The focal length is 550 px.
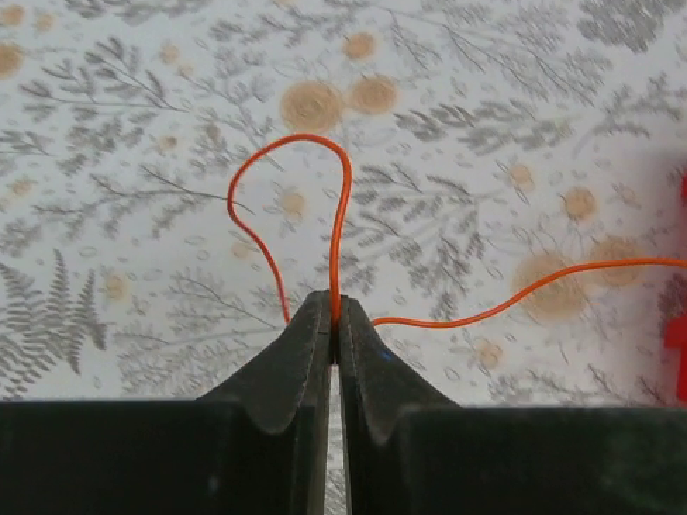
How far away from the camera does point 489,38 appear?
360 millimetres

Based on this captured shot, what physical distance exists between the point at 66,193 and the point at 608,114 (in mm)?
344

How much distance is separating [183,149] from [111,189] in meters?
0.051

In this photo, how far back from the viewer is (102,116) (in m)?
0.360

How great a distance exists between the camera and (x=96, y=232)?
0.337 meters

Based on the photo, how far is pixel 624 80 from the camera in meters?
0.346

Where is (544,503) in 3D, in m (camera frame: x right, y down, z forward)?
(0.011, 0.014, 0.031)

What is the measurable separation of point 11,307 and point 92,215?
0.233 ft

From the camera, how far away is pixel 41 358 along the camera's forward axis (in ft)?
1.042

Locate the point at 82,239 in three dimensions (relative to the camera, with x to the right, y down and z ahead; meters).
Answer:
(-0.160, -0.011, 0.336)

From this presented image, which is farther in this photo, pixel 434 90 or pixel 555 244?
pixel 434 90

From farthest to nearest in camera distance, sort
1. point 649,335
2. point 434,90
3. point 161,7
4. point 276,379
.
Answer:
point 161,7 → point 434,90 → point 649,335 → point 276,379

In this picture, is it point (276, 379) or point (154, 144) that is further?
point (154, 144)

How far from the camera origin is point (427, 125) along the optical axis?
345 millimetres

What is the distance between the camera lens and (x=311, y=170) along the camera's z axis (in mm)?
340

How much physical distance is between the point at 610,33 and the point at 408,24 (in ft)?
0.433

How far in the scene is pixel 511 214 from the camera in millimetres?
326
